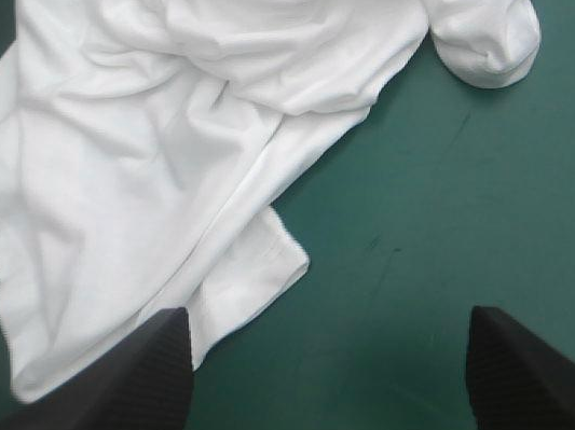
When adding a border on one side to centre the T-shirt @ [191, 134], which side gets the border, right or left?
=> Left
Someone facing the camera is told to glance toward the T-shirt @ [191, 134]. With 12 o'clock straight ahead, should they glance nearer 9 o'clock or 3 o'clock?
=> 3 o'clock
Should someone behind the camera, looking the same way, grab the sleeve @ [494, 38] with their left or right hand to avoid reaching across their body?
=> Right
